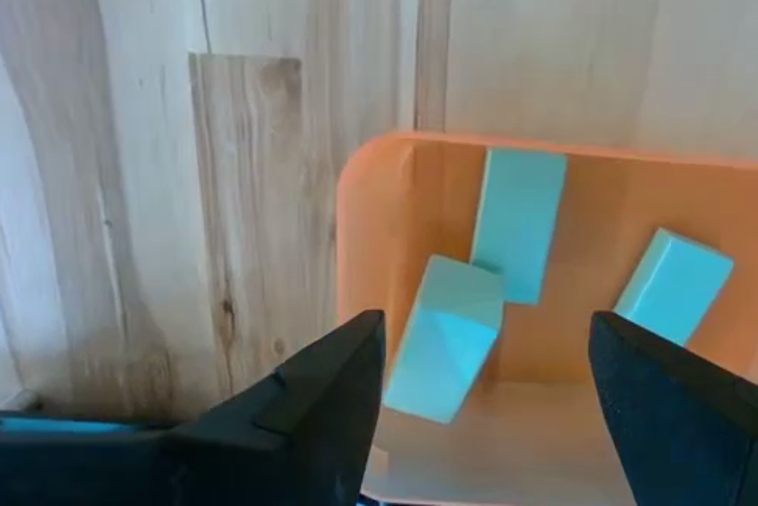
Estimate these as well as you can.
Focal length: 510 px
Centering the claw on the orange bin seen at (572,150) means moving it 3.8 centimetres right and 2.4 centimetres up.
Moving straight along its axis, the tool tip reaches the level of the orange bin seen at (572,150) after 10.7 centimetres.
